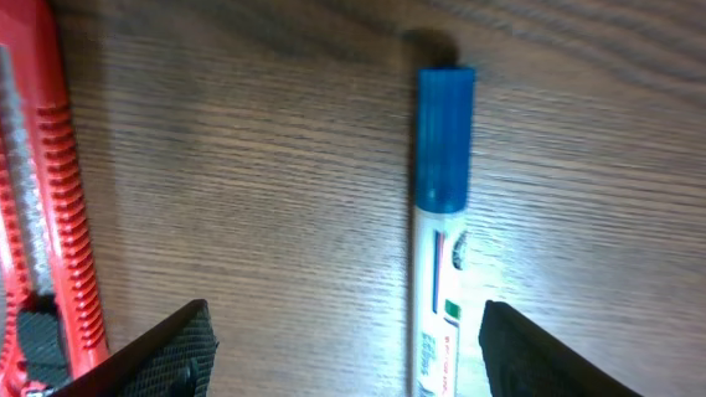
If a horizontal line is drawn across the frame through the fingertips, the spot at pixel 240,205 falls above it.
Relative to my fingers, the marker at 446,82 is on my right.
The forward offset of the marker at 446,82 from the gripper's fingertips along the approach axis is 1 inch.
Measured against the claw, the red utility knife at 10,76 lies left.
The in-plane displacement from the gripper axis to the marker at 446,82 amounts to 2.4 cm right and 5.0 cm up.
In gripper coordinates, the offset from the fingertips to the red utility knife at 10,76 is 9.3 cm left, 5.0 cm up and 3.7 cm forward.
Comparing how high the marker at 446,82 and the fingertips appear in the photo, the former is higher.
